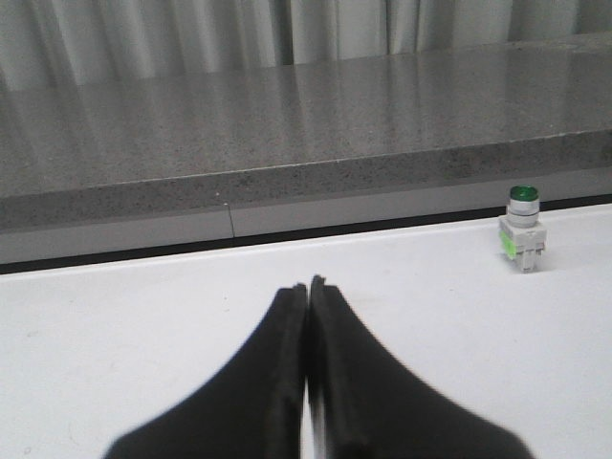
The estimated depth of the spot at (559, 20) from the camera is 112.2 centimeters.
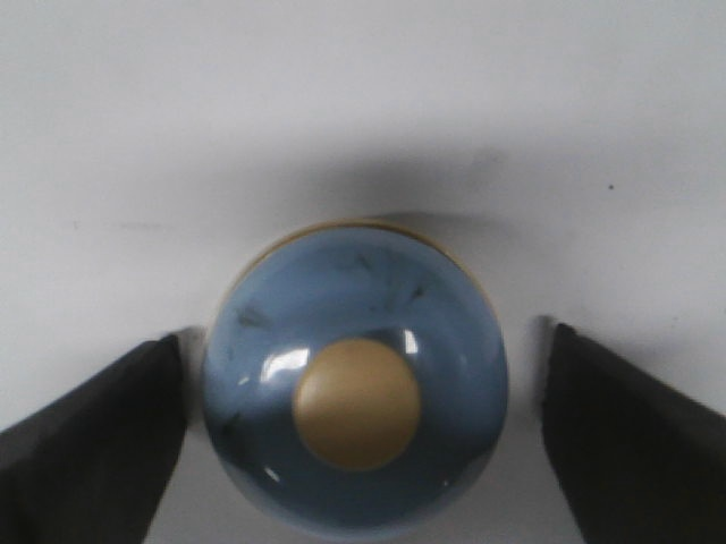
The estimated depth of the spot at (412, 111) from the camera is 13.0 centimeters.
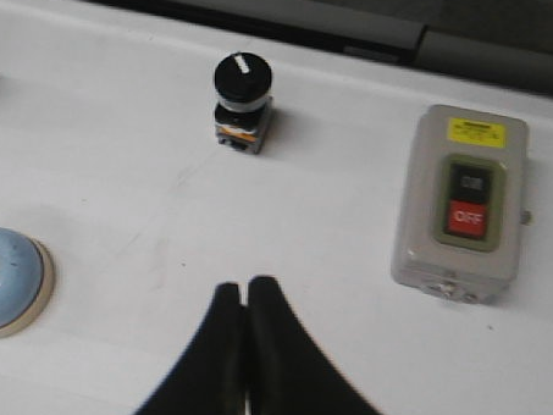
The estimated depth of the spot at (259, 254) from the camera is 37.1 centimeters.
